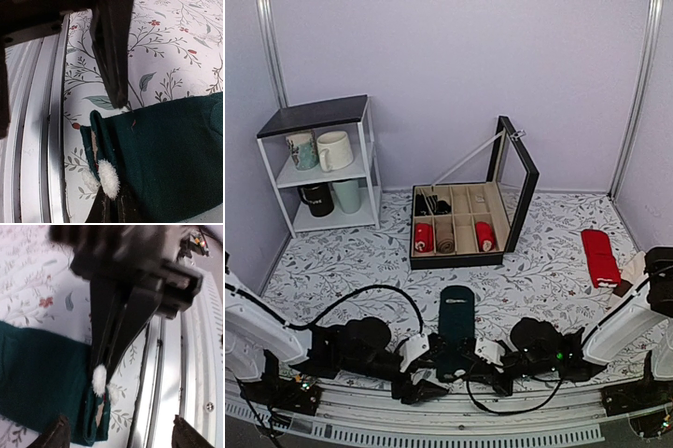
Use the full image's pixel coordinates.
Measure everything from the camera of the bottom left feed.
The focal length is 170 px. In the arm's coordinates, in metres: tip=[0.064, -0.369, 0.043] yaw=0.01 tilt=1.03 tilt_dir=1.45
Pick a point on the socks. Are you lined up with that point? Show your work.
Socks: pixel (23, 373)
Where the gripper would land if lowered straight down: (110, 429)
Offset right in the image ≈ -0.077 m
Offset up in the image ≈ 0.037 m
Image right, in the arm's axes = (cos(yaw), sin(yaw)) = (cos(0.01), sin(0.01)) = (1.000, 0.010)
Image up, in the arm's axes = (-sin(yaw), cos(yaw)) = (-0.010, 1.000)
Move = offset right × image right + offset up × image up = -0.077 × (1.000, 0.010) + 0.037 × (-0.010, 1.000) = (-0.077, 0.036) m
New position = tip + move = (0.064, -0.369) + (-0.077, 0.036) = (-0.013, -0.333) m
Length of the move = √((-0.077)² + 0.036²) = 0.085 m
Lined up (within 0.02 m)? 0.085 ≥ 0.02, so no
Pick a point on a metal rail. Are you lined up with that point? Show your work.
Metal rail: pixel (200, 373)
Where the gripper would land if lowered straight down: (110, 429)
Offset right in the image ≈ 0.099 m
Offset up in the image ≈ 0.055 m
Image right, in the arm's axes = (cos(yaw), sin(yaw)) = (cos(0.01), sin(0.01)) = (1.000, 0.010)
Image up, in the arm's axes = (-sin(yaw), cos(yaw)) = (-0.010, 1.000)
Move = offset right × image right + offset up × image up = 0.099 × (1.000, 0.010) + 0.055 × (-0.010, 1.000) = (0.098, 0.056) m
New position = tip + move = (0.064, -0.369) + (0.098, 0.056) = (0.162, -0.313) m
Length of the move = √(0.098² + 0.056²) = 0.113 m
Lined up (within 0.02 m)? 0.113 ≥ 0.02, so no
